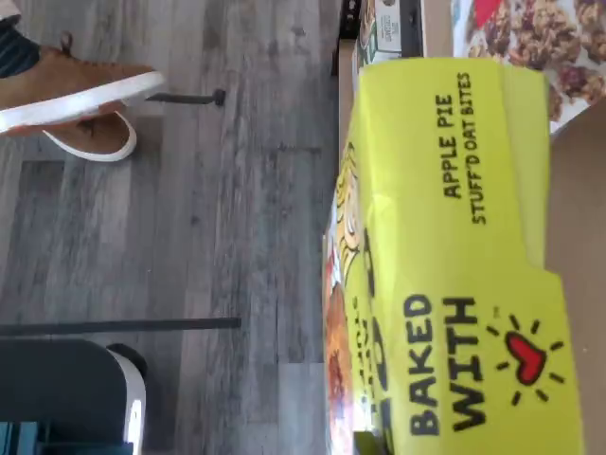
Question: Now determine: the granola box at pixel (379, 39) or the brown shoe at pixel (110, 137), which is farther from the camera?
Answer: the brown shoe

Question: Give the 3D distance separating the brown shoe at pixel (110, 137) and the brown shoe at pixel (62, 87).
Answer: 13.6cm

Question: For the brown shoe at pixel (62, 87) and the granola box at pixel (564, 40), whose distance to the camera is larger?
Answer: the brown shoe

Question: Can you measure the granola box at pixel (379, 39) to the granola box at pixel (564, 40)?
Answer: 66.3cm

